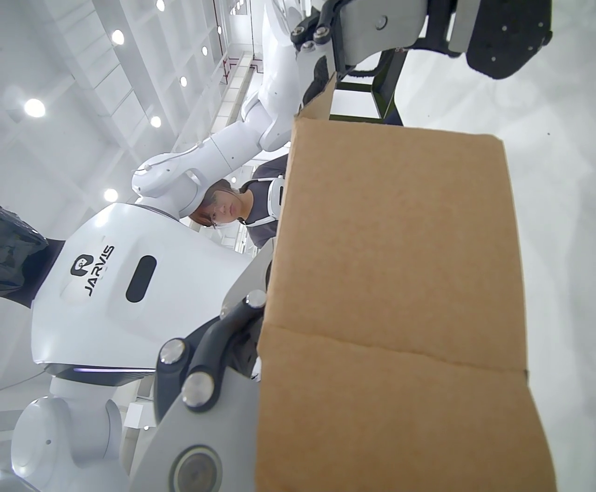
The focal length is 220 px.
Need the farther of pixel <148, 191> and pixel <423, 148> from the camera. Use a full sentence.
=> Ranking pixel <148, 191> and pixel <423, 148> by depth, the farther comes out as pixel <148, 191>.
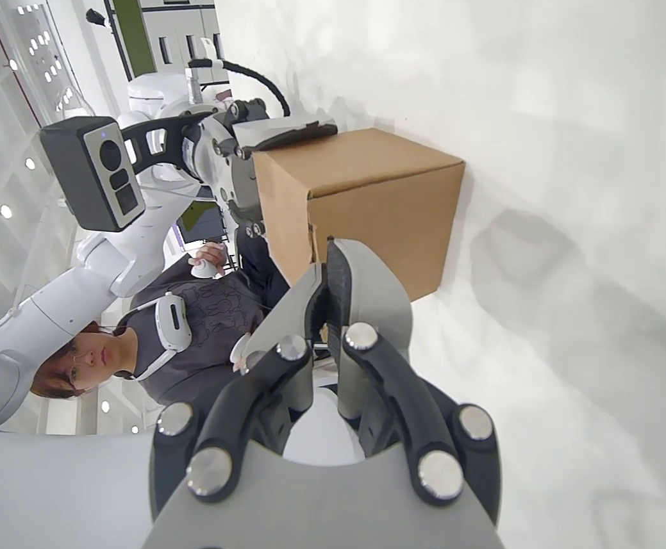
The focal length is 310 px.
Need the farther of pixel <50, 447> and pixel <120, 8> from the camera. Use a full sentence.
=> Ranking pixel <50, 447> and pixel <120, 8> by depth, the farther comes out as pixel <120, 8>.
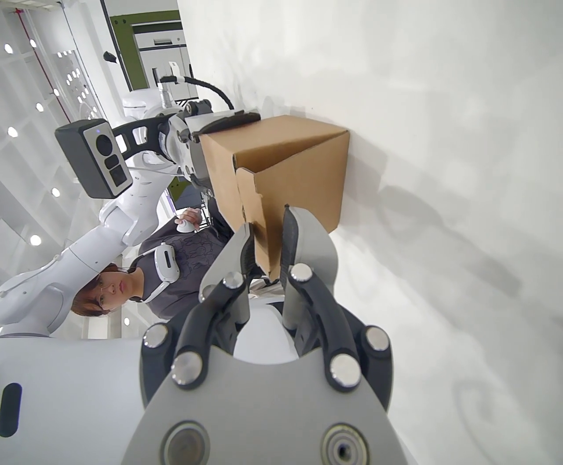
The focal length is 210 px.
Need the farther of pixel <496, 195> and pixel <358, 55> from the camera. Use a full sentence.
=> Ranking pixel <496, 195> and pixel <358, 55> by depth, the farther comes out as pixel <358, 55>.
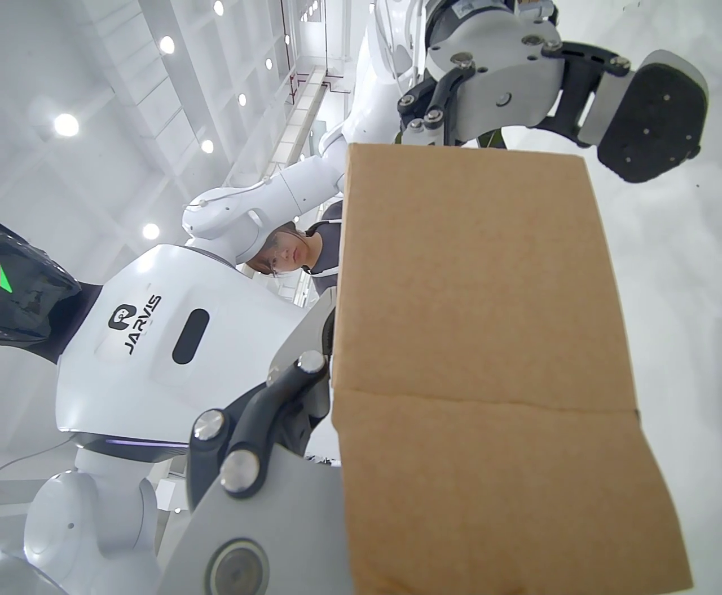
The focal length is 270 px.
Need the farther of pixel <439, 141> and pixel <153, 12> from the camera. Use a full sentence.
=> Ranking pixel <439, 141> and pixel <153, 12> by depth, the farther comes out as pixel <153, 12>.
